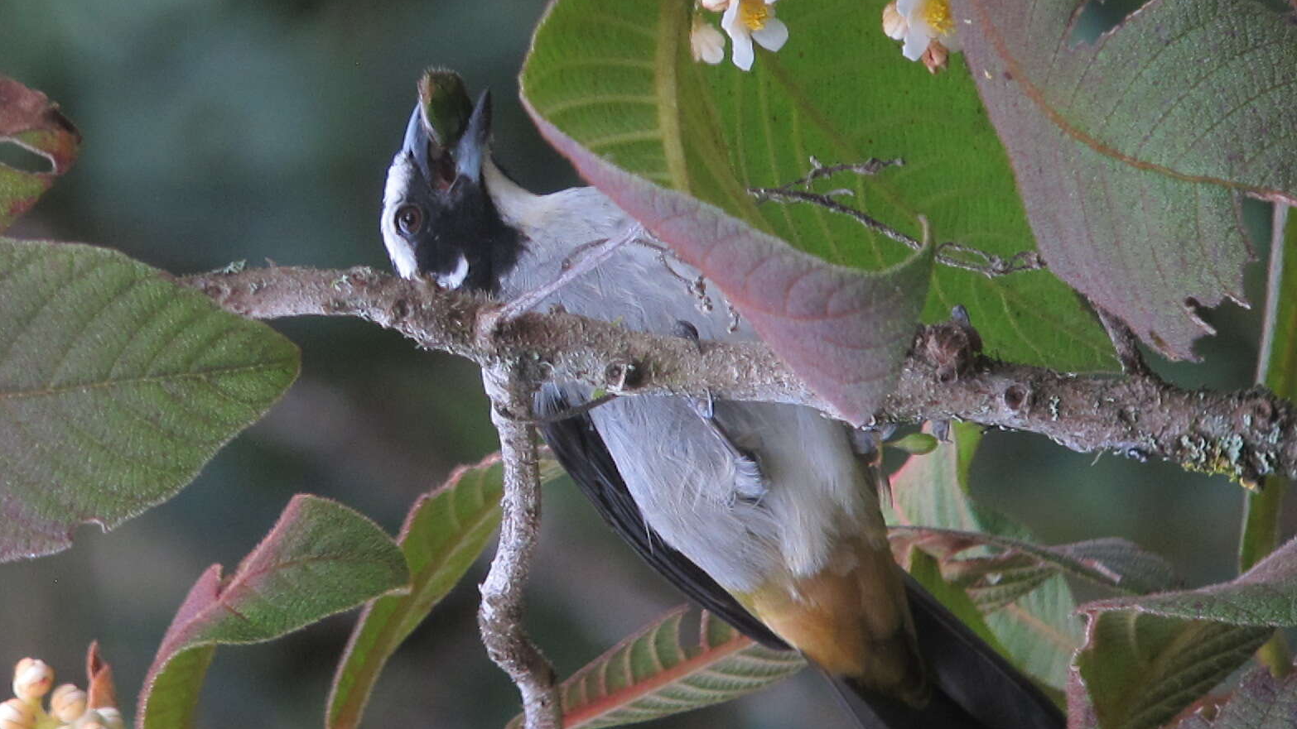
### Where along the depth axis is the spot at pixel (831, 463), counting from the camera? Answer in mm. A rough figure will do.
558mm

### Where along the depth axis is the twig at (902, 238), counting from the camera? Answer in mm. A rough figure will do.
413mm

### Where along the depth axis is the spot at pixel (836, 462), counting from the camera? Answer in mm. A rough figure will do.
559mm

### Where along the depth axis is the spot at pixel (870, 501), counting from the camera? Answer in mm. A rough figure will do.
566mm

### Where along the depth axis is the spot at pixel (989, 579), counting from the camera? Answer in mm. A rough figure will do.
485mm

### Quick check: how far is the twig at (902, 238) from the spot at pixel (870, 501)? Answer in mm. A rough figure will do.
165mm

### Report the point-to-point distance between the spot at pixel (989, 579) and the spot at pixel (836, 462). Answer in mm. A rough figure will do.
79mm

